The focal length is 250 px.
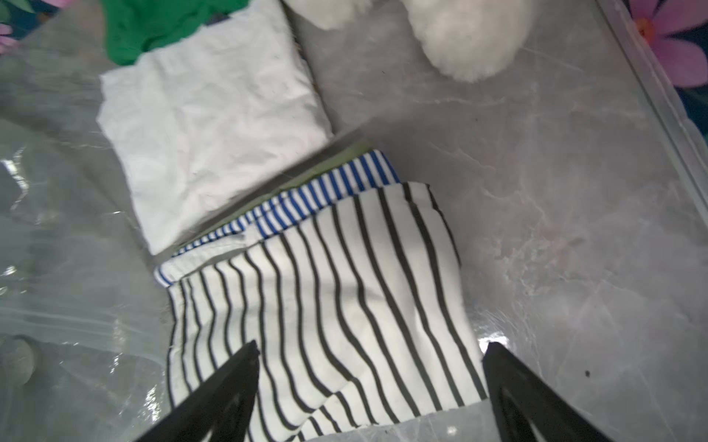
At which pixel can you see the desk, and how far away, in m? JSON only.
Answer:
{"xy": [555, 172], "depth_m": 0.214}

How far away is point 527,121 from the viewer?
0.721ft

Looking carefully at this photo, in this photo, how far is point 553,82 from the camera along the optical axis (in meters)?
0.217

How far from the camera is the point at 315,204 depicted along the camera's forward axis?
202 millimetres

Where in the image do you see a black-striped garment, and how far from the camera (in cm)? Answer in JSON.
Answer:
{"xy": [344, 287], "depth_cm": 17.5}

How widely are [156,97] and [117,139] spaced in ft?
0.251

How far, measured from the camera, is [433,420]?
0.735 feet

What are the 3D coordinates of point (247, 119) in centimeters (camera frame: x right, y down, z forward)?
(-11.2, -9.0, 24.5)

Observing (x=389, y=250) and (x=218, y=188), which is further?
(x=218, y=188)

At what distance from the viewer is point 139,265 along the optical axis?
29.6cm

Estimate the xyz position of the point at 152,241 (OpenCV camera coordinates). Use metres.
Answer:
(-0.238, 0.026, 0.282)

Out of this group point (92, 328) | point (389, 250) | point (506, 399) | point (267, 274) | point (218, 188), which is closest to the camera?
point (506, 399)

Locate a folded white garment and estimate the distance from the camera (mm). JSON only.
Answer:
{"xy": [210, 126], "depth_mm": 249}

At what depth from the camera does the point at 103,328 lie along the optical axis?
304 millimetres

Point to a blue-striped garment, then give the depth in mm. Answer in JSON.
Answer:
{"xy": [325, 192], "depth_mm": 201}

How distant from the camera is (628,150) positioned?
8.01 inches

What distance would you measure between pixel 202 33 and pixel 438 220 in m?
0.303

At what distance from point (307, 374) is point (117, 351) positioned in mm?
290

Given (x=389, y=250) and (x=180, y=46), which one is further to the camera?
(x=180, y=46)

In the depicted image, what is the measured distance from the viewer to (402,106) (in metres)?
0.243
